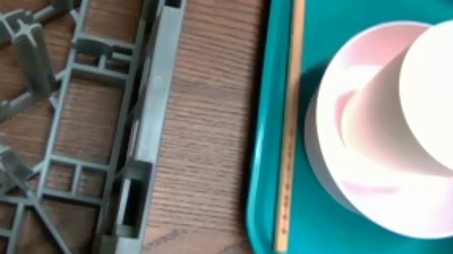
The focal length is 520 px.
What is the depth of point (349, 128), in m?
0.278
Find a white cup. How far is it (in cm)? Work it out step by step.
Position in the image: (447, 115)
Endpoints: (441, 173), (451, 20)
Span in pixels = √((451 - 441)² + (173 - 20)²) = 153 px
Actual span ≈ 7.3 cm
Distance = focal length · actual span / span in pixels = 520 · 7.3 / 153 = 24.8 cm
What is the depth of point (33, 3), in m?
0.304
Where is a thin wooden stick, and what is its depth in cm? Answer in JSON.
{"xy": [286, 182], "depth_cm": 30.5}
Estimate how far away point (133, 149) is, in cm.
19.7
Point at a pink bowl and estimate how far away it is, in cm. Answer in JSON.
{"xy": [430, 207], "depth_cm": 27.9}
